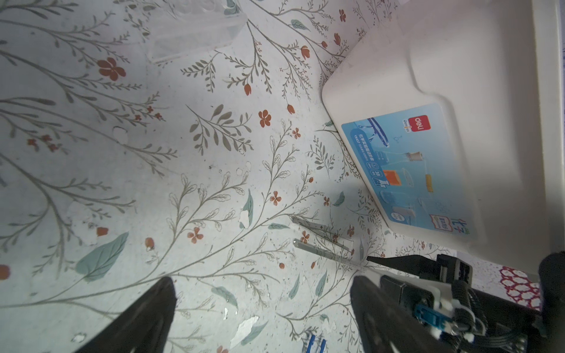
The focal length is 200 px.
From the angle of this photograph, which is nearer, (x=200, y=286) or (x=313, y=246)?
(x=200, y=286)

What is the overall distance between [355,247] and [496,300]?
0.14 m

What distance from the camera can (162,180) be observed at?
0.498ft

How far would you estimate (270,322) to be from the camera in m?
0.20

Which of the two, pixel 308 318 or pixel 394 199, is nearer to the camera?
pixel 308 318

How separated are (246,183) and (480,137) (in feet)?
0.67

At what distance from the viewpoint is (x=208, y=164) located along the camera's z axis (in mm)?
172

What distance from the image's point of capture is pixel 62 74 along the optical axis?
0.12 metres

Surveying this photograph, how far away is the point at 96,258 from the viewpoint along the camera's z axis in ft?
0.42

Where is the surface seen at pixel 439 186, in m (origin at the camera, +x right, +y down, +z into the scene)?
(0.193, 0.012, 0.220)

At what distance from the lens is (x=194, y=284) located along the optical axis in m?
0.16

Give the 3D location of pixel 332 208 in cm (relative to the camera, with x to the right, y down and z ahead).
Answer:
(8.9, 4.3, 26.4)

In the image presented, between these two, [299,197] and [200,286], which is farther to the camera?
[299,197]

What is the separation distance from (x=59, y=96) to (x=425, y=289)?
0.31 metres

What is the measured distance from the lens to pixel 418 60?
15.7 centimetres

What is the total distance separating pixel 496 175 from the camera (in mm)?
174

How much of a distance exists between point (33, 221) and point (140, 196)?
5.4 centimetres

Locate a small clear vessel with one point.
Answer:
[196, 33]
